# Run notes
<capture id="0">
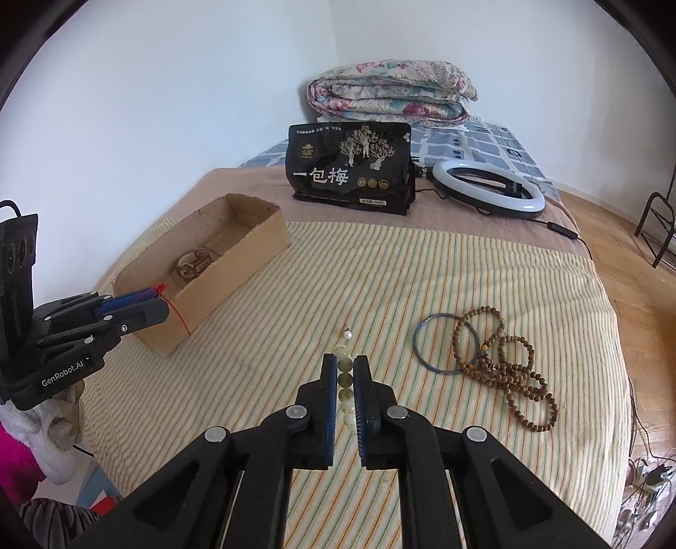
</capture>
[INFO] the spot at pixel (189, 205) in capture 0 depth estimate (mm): 567
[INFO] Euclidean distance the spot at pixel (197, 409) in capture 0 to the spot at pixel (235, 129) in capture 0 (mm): 876
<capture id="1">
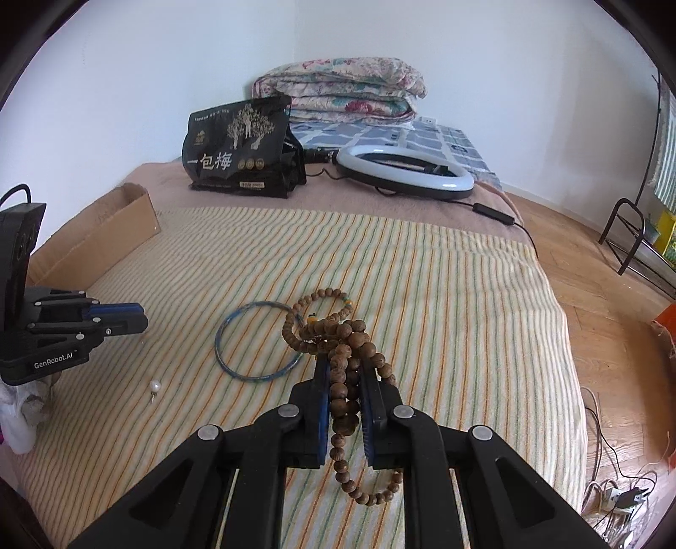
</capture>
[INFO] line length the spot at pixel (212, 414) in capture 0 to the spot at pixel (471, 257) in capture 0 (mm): 363
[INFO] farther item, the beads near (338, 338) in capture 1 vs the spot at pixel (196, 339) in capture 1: spot at pixel (196, 339) in capture 1
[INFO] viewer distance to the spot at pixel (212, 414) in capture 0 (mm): 218
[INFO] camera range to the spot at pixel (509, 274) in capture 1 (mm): 235
